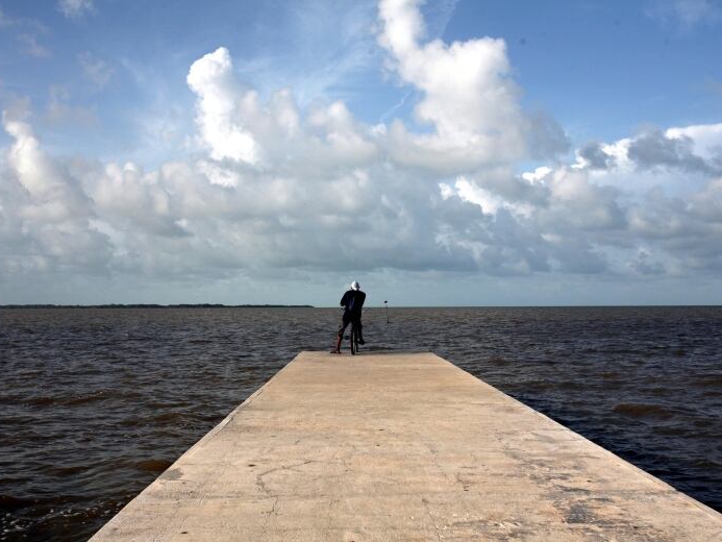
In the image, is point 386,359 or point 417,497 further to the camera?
point 386,359

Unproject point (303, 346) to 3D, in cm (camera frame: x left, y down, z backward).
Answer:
(275, 364, -3070)

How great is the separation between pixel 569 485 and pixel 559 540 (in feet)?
3.74

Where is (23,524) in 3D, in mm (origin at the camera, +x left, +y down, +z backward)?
(3289, 2473, -6227)

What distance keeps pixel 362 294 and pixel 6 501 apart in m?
9.43

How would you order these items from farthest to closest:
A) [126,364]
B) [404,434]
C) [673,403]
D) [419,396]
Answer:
[126,364]
[673,403]
[419,396]
[404,434]

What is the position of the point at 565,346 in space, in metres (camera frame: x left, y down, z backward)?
(-9.82, 3.65, -30.79)

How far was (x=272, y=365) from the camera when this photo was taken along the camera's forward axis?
2122cm

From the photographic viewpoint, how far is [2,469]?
8268 mm

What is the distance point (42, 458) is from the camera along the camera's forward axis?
8862 millimetres

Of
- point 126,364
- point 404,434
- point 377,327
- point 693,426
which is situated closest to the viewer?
point 404,434

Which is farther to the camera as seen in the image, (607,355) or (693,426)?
(607,355)

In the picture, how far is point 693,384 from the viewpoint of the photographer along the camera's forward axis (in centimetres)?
1690

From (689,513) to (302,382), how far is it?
782 centimetres

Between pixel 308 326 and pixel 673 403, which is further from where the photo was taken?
pixel 308 326

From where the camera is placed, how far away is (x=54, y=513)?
652 centimetres

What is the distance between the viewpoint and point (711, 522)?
13.2 feet

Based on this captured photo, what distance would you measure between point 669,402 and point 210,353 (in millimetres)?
17990

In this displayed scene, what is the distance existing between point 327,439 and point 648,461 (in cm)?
505

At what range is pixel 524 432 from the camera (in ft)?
22.2

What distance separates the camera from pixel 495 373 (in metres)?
19.0

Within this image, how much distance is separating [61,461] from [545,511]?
22.8 ft

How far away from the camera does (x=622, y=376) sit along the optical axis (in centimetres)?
1833
